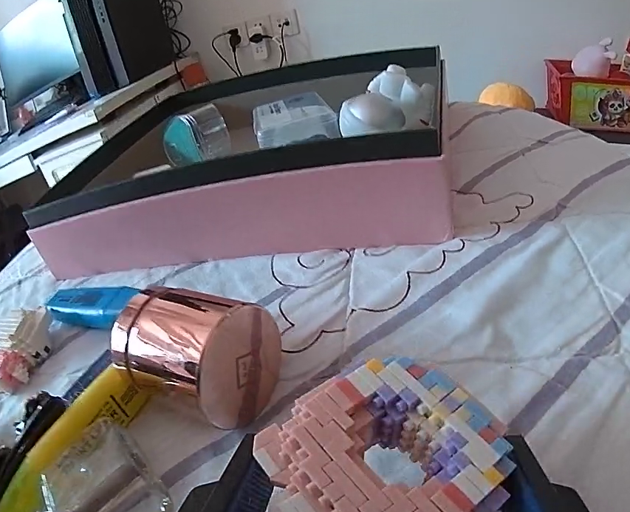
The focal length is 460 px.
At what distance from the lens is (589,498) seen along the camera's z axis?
0.098 metres

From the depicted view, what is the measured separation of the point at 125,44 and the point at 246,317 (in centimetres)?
132.0

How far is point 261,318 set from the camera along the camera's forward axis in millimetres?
164

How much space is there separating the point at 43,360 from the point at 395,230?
0.210 m

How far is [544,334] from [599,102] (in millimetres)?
1161

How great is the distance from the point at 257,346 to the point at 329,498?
0.270 feet

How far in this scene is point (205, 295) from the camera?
0.552 ft

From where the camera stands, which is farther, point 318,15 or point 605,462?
point 318,15

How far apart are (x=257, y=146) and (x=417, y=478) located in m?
0.328

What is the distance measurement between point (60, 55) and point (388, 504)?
5.887ft

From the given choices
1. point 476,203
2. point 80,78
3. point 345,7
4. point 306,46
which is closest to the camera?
point 476,203

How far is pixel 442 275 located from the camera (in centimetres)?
19.6

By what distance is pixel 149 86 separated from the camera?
1230 mm

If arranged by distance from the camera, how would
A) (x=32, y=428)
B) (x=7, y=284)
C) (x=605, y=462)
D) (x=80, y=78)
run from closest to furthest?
1. (x=605, y=462)
2. (x=32, y=428)
3. (x=7, y=284)
4. (x=80, y=78)

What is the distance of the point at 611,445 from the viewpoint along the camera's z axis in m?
0.108

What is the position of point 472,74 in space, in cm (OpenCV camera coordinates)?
(45.7, -57.6, 126.7)

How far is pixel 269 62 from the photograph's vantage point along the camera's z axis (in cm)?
139.2

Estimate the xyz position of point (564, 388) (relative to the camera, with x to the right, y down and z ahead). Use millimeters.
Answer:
(83, 42, 131)

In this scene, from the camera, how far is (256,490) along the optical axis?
0.304ft

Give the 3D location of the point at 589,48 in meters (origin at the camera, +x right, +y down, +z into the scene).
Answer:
(0.713, -0.610, 0.995)

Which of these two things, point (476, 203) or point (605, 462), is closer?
point (605, 462)

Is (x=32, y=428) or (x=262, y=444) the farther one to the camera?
(x=32, y=428)

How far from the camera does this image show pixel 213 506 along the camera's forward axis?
78mm
